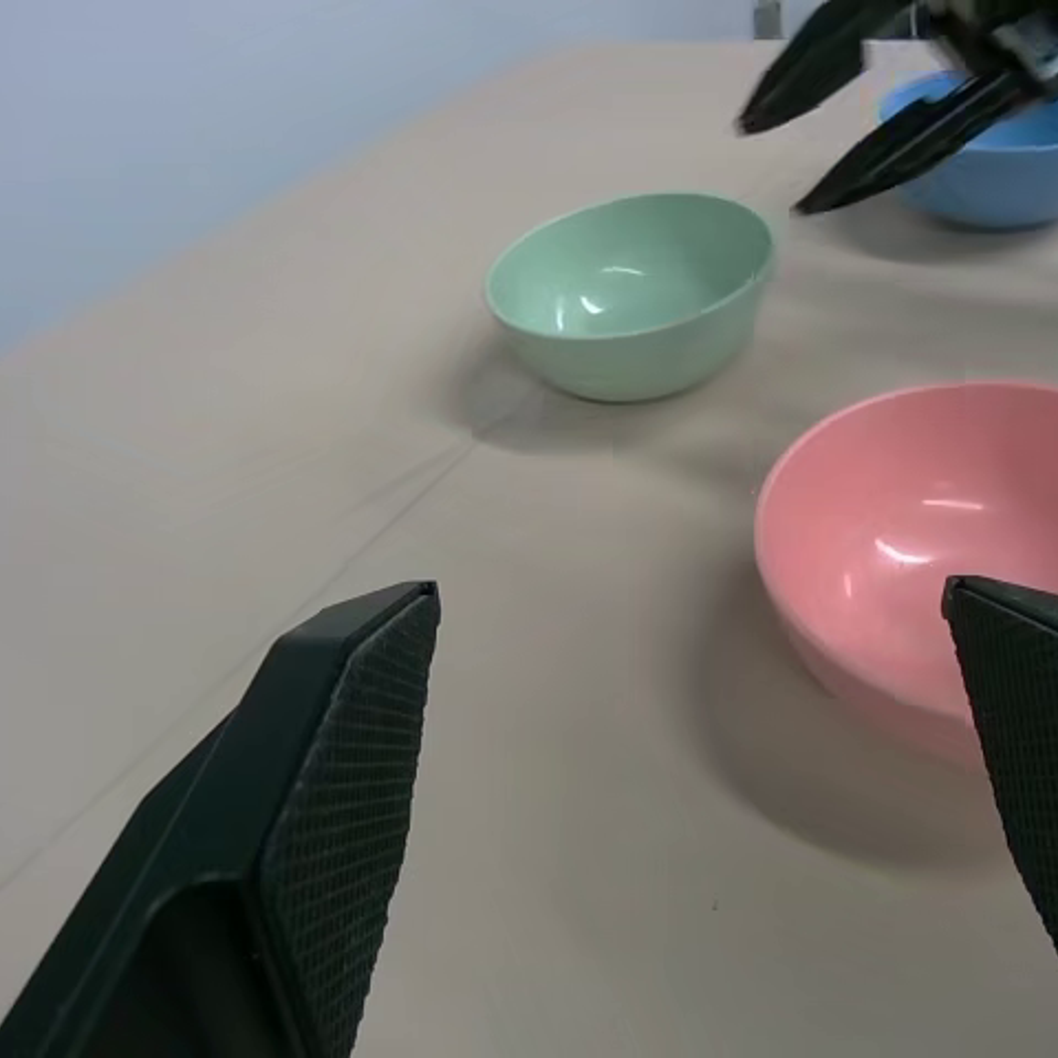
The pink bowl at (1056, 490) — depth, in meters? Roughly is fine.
The camera is 0.27 meters from the pink bowl at (1056, 490).
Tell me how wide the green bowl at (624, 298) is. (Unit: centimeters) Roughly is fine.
Probably around 12 centimeters.
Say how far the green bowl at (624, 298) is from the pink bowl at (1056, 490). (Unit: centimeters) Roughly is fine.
approx 22 centimeters
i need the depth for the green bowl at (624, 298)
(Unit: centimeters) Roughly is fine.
Maybe 42 centimeters.
